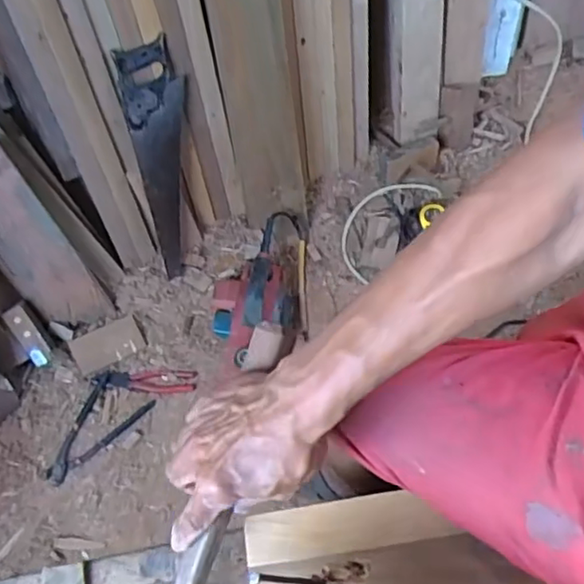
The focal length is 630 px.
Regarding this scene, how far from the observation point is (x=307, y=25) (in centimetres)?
112.0

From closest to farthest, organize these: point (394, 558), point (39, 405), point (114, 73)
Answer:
1. point (394, 558)
2. point (114, 73)
3. point (39, 405)

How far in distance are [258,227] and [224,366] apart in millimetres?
302

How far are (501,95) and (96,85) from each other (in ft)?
3.073

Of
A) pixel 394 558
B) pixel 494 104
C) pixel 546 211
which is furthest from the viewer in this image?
pixel 494 104

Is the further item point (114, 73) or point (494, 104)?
point (494, 104)

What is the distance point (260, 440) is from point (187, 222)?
89.4 cm

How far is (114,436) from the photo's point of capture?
3.739 feet

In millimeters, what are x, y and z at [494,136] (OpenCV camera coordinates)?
(452, -348, 1398)

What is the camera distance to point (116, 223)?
1226mm

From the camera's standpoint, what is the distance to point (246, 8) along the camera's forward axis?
102.0 centimetres

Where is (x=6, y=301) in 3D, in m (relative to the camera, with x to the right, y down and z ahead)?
(-0.524, 0.018, 1.149)

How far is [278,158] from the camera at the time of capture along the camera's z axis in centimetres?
120.0

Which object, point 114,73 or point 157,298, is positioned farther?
point 157,298

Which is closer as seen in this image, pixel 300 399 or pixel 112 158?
pixel 300 399

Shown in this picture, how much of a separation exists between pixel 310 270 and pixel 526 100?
0.687 m

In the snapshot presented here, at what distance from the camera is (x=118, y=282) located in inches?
49.67

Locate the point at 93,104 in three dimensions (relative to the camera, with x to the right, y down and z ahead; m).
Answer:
(-0.329, -0.311, 1.037)

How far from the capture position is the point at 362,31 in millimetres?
1177

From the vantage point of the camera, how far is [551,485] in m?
0.418

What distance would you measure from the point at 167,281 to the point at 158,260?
0.155 feet

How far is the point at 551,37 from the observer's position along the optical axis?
58.18 inches

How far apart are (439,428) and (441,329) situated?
11.8cm
